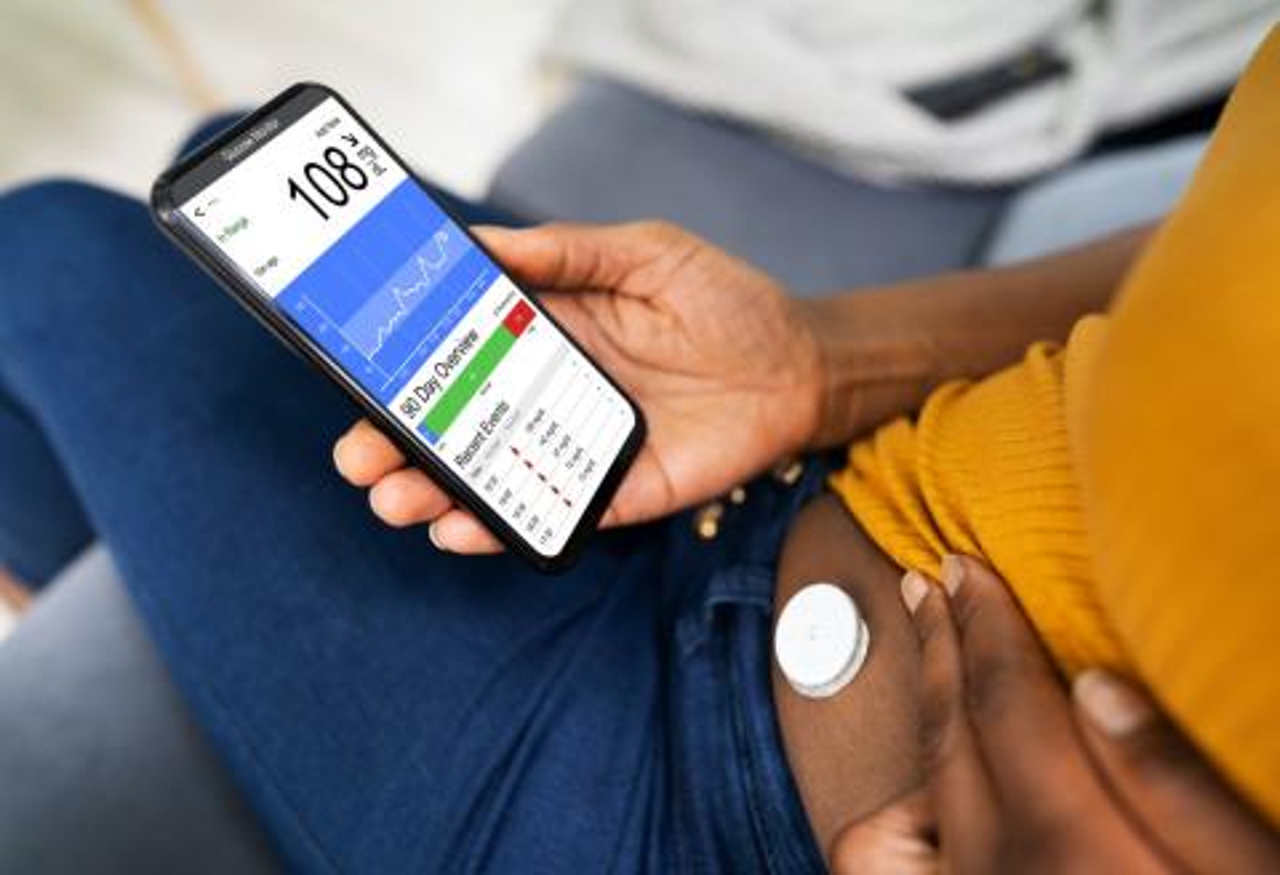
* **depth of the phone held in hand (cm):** 30.1
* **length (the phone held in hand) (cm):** 14.0
